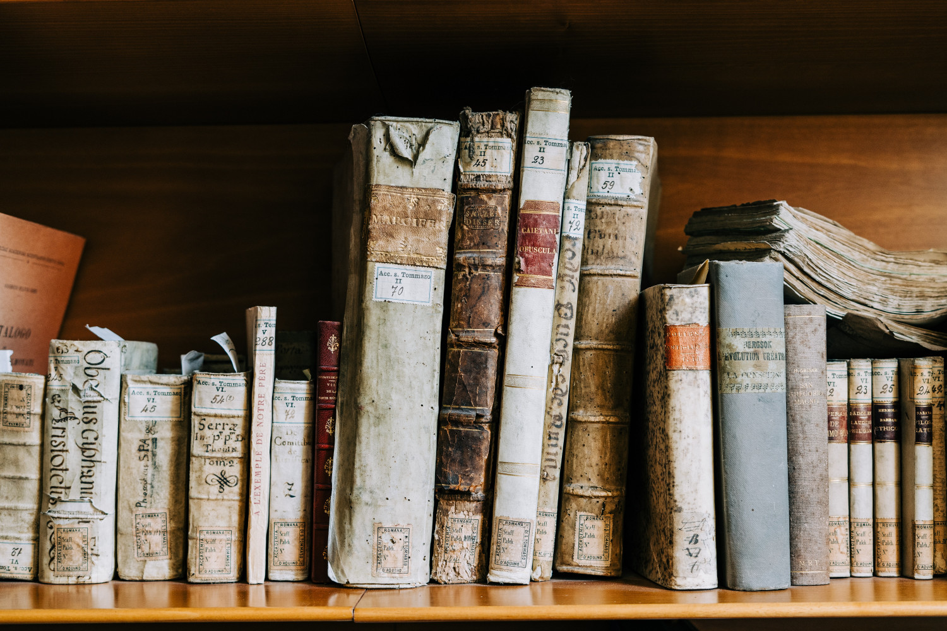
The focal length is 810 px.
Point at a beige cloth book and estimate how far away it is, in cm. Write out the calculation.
Location: (259, 435)
Opposite edges: (256, 583), (263, 306)
Apparent size = sqrt((263 - 256)^2 + (583 - 306)^2) = 277 px
Actual size: about 19.2 cm
Distance = focal length * actual size / apparent size = 810 * 19.2 / 277 = 56.1 cm
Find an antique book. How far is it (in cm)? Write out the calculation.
Location: (528, 334)
Opposite edges: (509, 580), (547, 88)
Apparent size = sqrt((547 - 509)^2 + (580 - 88)^2) = 493 px
Actual size: about 34.3 cm
Distance = focal length * actual size / apparent size = 810 * 34.3 / 493 = 56.4 cm
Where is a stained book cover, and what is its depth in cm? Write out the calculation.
Location: (473, 343)
Opposite edges: (458, 582), (492, 113)
Apparent size = sqrt((492 - 458)^2 + (582 - 113)^2) = 470 px
Actual size: about 32.9 cm
Distance = focal length * actual size / apparent size = 810 * 32.9 / 470 = 56.7 cm
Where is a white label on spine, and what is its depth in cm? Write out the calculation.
Location: (403, 285)
Opposite edges: (375, 281), (433, 288)
Apparent size = sqrt((433 - 375)^2 + (288 - 281)^2) = 58 px
Actual size: about 4.0 cm
Distance = focal length * actual size / apparent size = 810 * 4.0 / 58 = 55.9 cm
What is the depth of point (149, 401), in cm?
56.9
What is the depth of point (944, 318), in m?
0.619
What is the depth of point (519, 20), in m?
0.581
